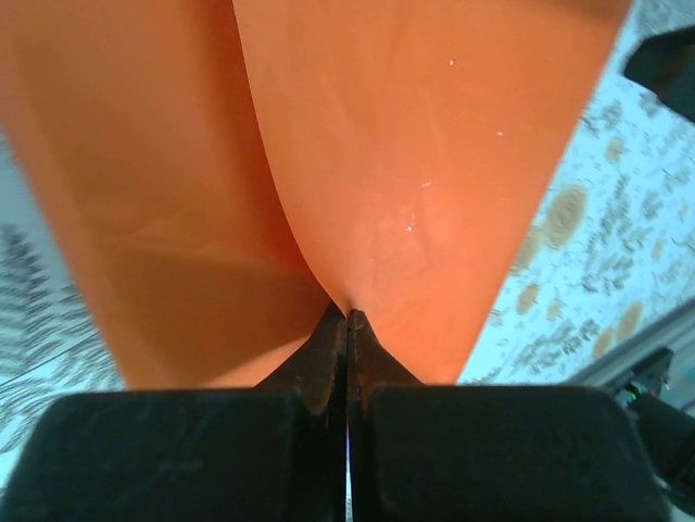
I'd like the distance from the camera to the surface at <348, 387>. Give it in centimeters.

Around 8.4 centimeters.

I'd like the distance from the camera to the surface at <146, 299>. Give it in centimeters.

Around 13.4 centimeters.

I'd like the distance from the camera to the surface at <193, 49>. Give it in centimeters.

Around 12.0 centimeters.

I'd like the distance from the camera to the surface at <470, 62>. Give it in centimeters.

Around 17.6 centimeters.

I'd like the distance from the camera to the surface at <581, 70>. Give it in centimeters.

Around 21.9 centimeters.

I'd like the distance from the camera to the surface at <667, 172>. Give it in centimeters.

Around 31.3 centimeters.

